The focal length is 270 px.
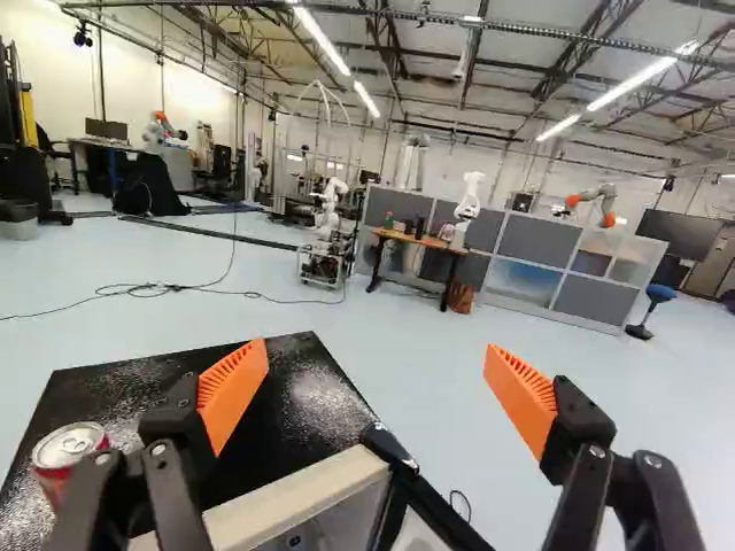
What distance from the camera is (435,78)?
7.241 meters

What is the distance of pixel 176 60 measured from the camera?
5591 mm

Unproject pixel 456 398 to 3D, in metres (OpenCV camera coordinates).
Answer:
(0.503, 0.715, 1.810)

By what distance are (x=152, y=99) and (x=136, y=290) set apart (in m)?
6.245

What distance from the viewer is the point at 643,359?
9.369 ft

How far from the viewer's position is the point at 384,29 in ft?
17.634

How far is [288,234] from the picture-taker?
5066 mm

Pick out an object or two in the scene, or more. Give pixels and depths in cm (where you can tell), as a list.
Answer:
- desk (420,239): 319.3 cm
- fridge (304,395): 50.7 cm
- red can (68,458)

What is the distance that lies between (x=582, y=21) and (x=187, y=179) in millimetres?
8545

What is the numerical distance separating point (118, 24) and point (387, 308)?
7.329m

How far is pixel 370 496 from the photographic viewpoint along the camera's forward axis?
0.425 metres

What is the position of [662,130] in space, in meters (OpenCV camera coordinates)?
(7.035, -4.016, 6.607)

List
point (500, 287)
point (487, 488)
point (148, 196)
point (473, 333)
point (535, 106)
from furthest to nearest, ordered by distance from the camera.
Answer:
point (535, 106)
point (148, 196)
point (500, 287)
point (473, 333)
point (487, 488)

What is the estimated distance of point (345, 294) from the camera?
10.112 ft

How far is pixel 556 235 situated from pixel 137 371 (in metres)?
3.831

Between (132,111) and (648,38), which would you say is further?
(132,111)

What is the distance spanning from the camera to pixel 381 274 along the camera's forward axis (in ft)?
12.442

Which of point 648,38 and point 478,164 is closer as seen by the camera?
point 648,38
